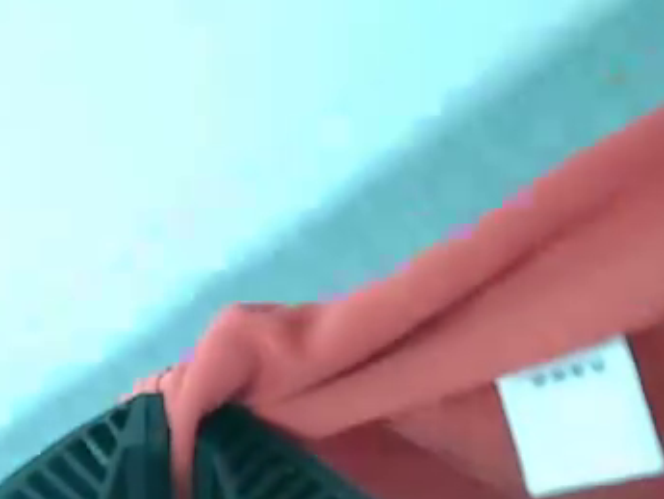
The real-world distance between the point at (547, 14) and the point at (178, 22) is approximately 22.2 centimeters.
Measured in 3D, the distance from the point at (618, 112) to the point at (245, 234) is 23.5 centimeters.
The estimated depth of the point at (178, 22) from the camera is 50.8 centimeters.
